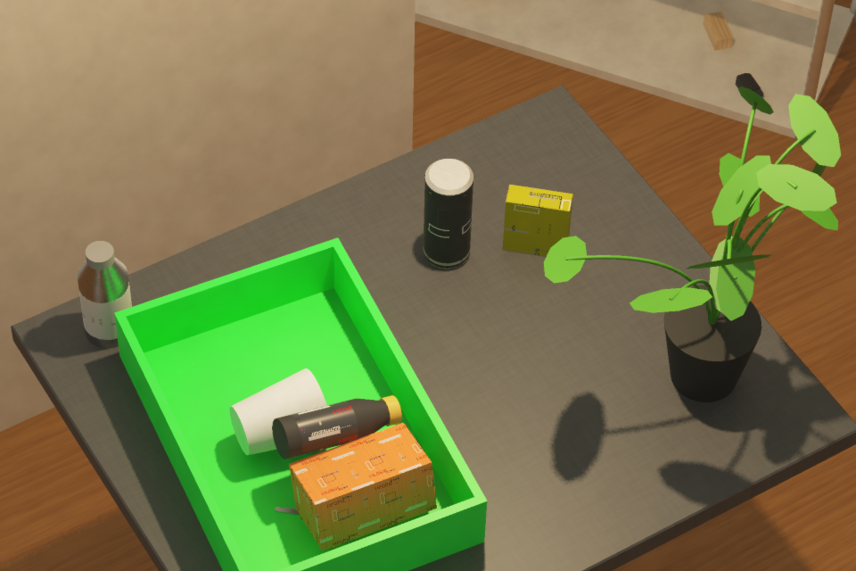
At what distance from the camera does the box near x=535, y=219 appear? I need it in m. About 2.83 meters.
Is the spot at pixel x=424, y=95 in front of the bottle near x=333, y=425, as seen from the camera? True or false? False.
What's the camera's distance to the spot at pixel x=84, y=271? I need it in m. About 2.71 meters.
